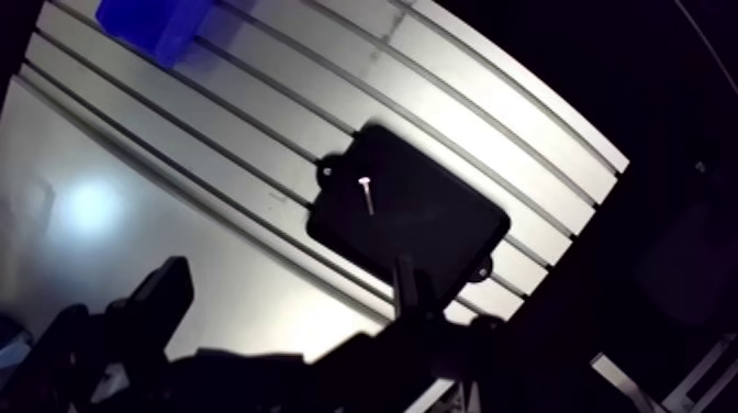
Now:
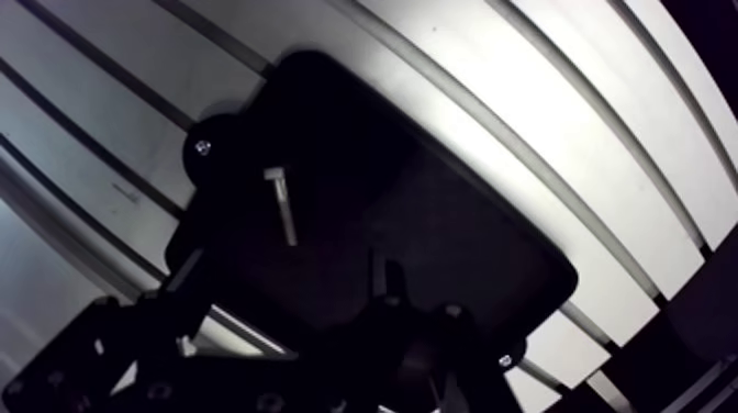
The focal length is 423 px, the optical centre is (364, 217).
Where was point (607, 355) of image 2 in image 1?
[545, 271]
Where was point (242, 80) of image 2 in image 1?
[343, 139]
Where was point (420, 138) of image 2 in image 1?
[427, 161]
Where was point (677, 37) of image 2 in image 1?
[551, 95]
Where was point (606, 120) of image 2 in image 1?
[516, 142]
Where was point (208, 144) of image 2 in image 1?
[329, 169]
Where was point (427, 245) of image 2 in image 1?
[435, 210]
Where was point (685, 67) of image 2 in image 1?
[558, 109]
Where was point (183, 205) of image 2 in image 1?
[312, 201]
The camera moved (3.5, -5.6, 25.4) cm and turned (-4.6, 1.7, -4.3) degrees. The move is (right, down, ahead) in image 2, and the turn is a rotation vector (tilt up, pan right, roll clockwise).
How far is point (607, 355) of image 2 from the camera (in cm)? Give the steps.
Same point in image 1: (545, 271)
Lens distortion: too large to triangulate
Depth: about 26.2 cm
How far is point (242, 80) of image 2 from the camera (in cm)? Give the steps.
Same point in image 1: (343, 139)
Lens distortion: too large to triangulate
Depth: about 20.3 cm
